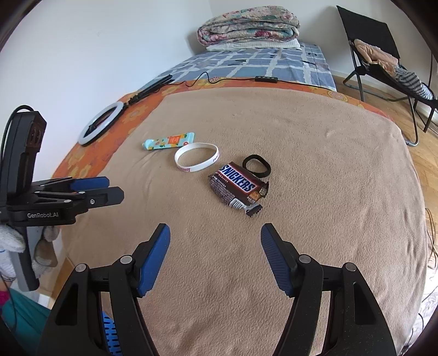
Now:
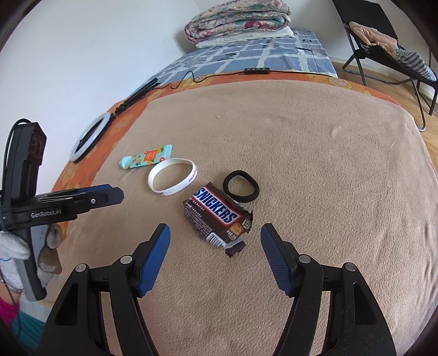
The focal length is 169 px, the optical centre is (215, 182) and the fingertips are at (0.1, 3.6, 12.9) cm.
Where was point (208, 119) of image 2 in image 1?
[226, 115]
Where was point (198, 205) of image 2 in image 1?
[223, 178]
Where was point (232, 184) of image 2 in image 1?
[249, 165]
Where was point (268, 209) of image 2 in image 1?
[277, 183]
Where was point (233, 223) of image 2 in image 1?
[252, 191]
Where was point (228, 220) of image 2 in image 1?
[248, 189]
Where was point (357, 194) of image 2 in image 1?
[344, 179]
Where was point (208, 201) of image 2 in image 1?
[231, 175]
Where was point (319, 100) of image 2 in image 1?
[318, 108]
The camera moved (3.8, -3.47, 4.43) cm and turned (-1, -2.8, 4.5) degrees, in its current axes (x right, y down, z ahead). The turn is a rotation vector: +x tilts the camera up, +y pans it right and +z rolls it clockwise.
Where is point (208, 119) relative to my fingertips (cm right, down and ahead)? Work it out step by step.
Match in image 1: (226, 115)
Lens distortion: small
Without the rotation = (226, 115) rotated by (1, 2.8, -4.5) degrees = (229, 110)
Shift in x = 229 - 208 = 21 px
Pixels from centre = 229 - 215 = 14 px
Depth = (focal length × move right - pixels from centre × move ahead) / shift = (169 × 3.8 - 14 × 4.43) / 21 = (642.2 - 62.02) / 21 = 580.18 / 21 = 27.6 cm
Right of the camera ≈ -1.2 cm
Down from the camera ≈ -10.8 cm
From the fingertips = (right, down, depth) - fingertips = (-1.2, -10.8, 27.6) - (0.1, 3.6, 12.9) = (-1.3, -14.4, 14.7) cm
Would closing now pinch that exact spot? no
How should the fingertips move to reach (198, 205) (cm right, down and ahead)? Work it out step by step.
Match in image 1: (223, 178)
Lens distortion: small
Without the rotation = (223, 178) rotated by (1, 2.8, -4.5) degrees = (231, 174)
Shift in x = 231 - 198 = 33 px
Pixels from centre = 231 - 215 = 16 px
Depth = (focal length × move right - pixels from centre × move ahead) / shift = (169 × 3.8 - 16 × 4.43) / 33 = (642.2 - 70.88) / 33 = 571.32 / 33 = 17.3 cm
Right of the camera = (x - centre x) × depth / focal length = (198 - 215) × 17.3 / 169 = -1.7 cm
Down from the camera = (y - centre y) × depth / focal length = (205 - 182) × 17.3 / 169 = 2.4 cm
From the fingertips = (right, down, depth) - fingertips = (-1.7, 2.4, 17.3) - (0.1, 3.6, 12.9) = (-1.8, -1.2, 4.4) cm
Would closing now pinch that exact spot? no
